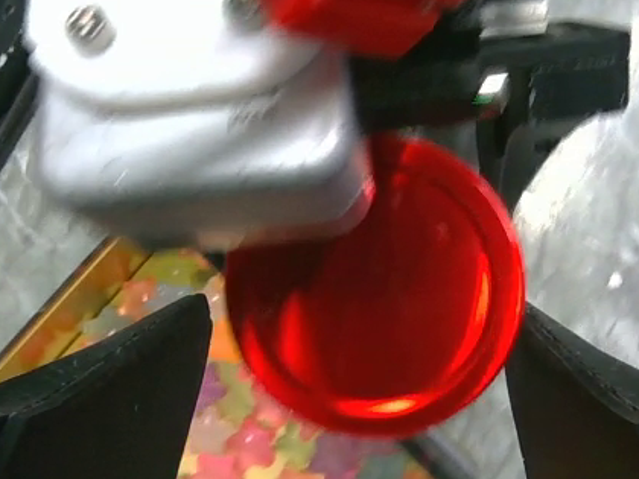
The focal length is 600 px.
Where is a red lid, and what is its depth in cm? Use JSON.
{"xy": [376, 329], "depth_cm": 12.1}
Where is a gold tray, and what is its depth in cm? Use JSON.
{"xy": [122, 279], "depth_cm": 25.2}
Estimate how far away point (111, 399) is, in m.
0.097
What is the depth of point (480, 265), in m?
0.119
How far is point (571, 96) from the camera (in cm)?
12.4
